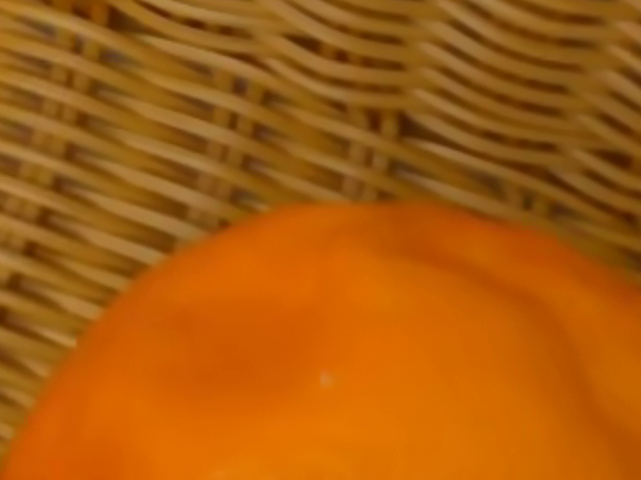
Operator: does the camera sit more than 0.1 m from the surface at [194, 102]
Robot: yes
Operator: How far from the camera would you say the surface at [44, 205] is?
Robot: Approximately 0.201 m.
Operator: Find the depth of the surface at [409, 7].
Robot: Roughly 0.181 m.
Operator: For the surface at [409, 414] and the surface at [67, 298], whose distance to the camera is larger?
Robot: Probably the surface at [67, 298].
